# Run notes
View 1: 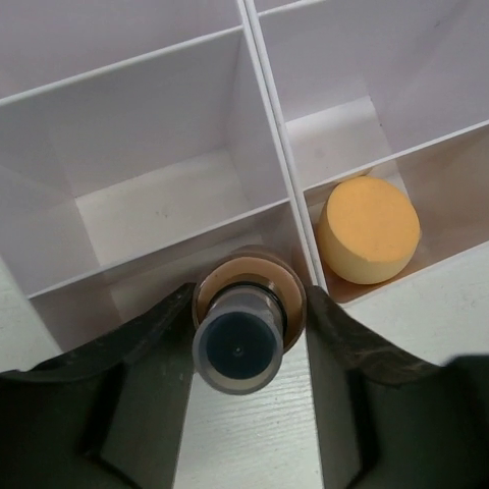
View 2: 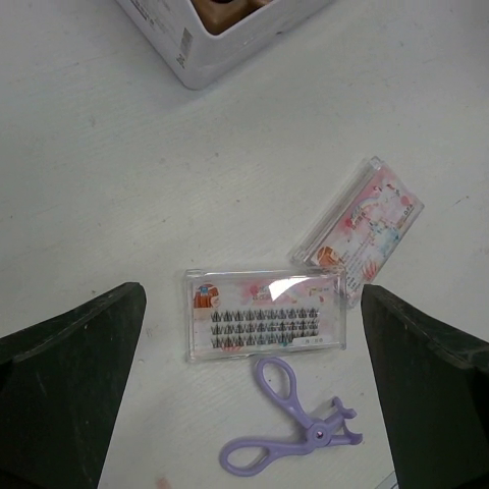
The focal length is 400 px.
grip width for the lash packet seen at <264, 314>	0.060 metres
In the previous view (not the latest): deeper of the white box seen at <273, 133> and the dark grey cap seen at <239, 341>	the white box
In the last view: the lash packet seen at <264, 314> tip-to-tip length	0.117 metres
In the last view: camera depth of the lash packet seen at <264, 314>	0.294 metres
